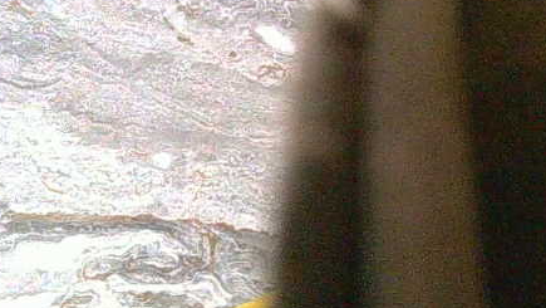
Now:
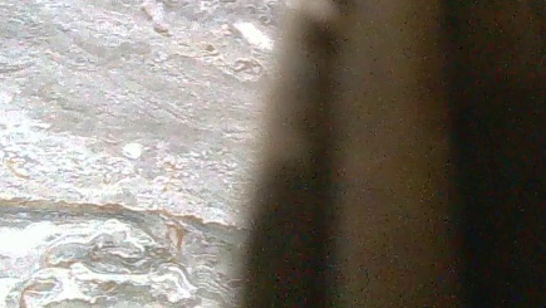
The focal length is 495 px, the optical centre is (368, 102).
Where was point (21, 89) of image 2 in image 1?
[51, 105]
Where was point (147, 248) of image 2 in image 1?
[181, 257]
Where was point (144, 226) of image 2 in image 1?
[177, 236]
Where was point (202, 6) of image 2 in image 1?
[223, 13]
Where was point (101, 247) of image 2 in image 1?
[135, 258]
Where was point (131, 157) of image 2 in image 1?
[160, 167]
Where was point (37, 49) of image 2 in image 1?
[63, 64]
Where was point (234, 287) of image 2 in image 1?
[267, 292]
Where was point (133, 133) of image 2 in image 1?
[161, 143]
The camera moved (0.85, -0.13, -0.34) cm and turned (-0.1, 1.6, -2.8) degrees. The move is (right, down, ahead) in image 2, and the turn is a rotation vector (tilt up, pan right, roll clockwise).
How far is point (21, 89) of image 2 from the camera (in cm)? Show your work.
In image 1: (51, 105)
Lens distortion: small
Corrected for the turn = (51, 105) rotated by (0.1, -1.6, 2.8) degrees = (31, 88)
Disparity in x = 31 - 21 = 10 px
Pixels from centre = 31 - 368 = -337 px
Depth = (focal length * move right - pixels from centre * move ahead) / disparity = (495 * 0.85 - (-337) * (-0.34)) / 10 = (420.75 - 114.58) / 10 = 306.17 / 10 = 30.6 cm
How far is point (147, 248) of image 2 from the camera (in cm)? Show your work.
In image 1: (181, 257)
Lens distortion: small
Corrected for the turn = (181, 257) rotated by (0.1, -1.6, 2.8) degrees = (158, 248)
Disparity in x = 158 - 147 = 11 px
Pixels from centre = 158 - 368 = -210 px
Depth = (focal length * move right - pixels from centre * move ahead) / disparity = (495 * 0.85 - (-210) * (-0.34)) / 11 = (420.75 - 71.4) / 11 = 349.35 / 11 = 31.8 cm
